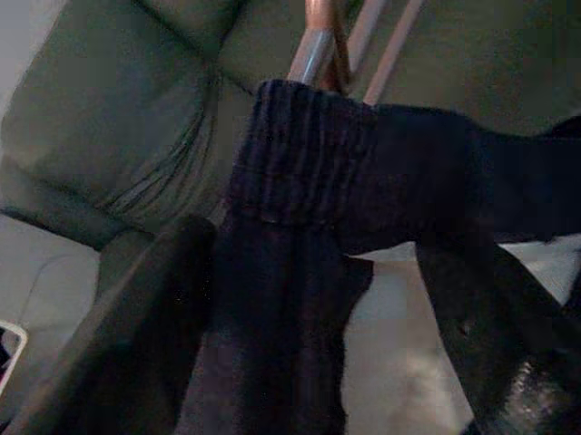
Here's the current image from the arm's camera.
What's the distance to the spot at pixel column 209, row 135 from the camera position? Round it. Write numbers in words. Thirty-seven inches
Where along the depth axis is the spot at pixel column 119, row 182, counting from the camera? Round it. Write numbers in words. Thirty-seven inches
How far from the spot at pixel column 359, row 120 is the spot at pixel column 119, row 182? Round it. Write numbers in words. Thirty-eight inches
Determine the distance from the spot at pixel column 12, row 211 to the spot at pixel column 210, row 247. Round it. Write numbers in words. Forty-three inches
For this image, determine the depth of the spot at pixel column 359, row 120. Round it. Write numbers in words. Three inches
